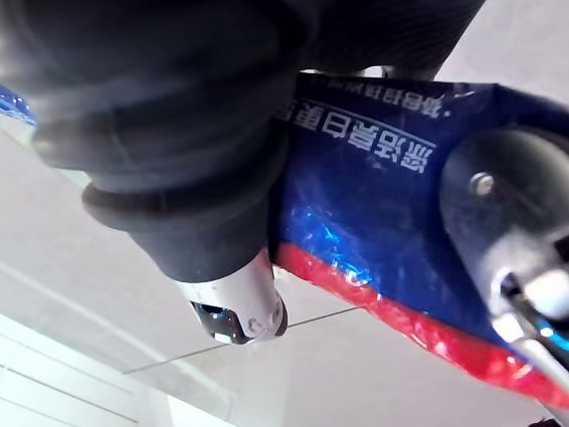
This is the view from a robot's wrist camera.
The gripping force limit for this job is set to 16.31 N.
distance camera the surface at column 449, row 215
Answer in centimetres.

About 6.4 centimeters.

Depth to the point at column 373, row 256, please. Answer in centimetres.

About 7.3 centimeters.

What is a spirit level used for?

A spirit level is used to check whether a surface is perfectly horizontal or vertical.

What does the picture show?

It shows a close-up of a shiny blue and red package beside a dark ribbed part and metallic gripper parts, against a pale background.

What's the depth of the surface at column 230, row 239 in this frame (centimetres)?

About 7.2 centimeters.

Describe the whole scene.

A shiny blue and red package with white characters is seen close up between parts of a robot gripper. A dark, ribbed suction cup or bellows-like part with a pale metallic tip fills the left side, and a silvery metal part is on the right. Behind them is a pale, plain surface with a thin dark line across it.

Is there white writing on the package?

Yes, white characters.

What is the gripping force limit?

The gripping force limit is 16.31 N.

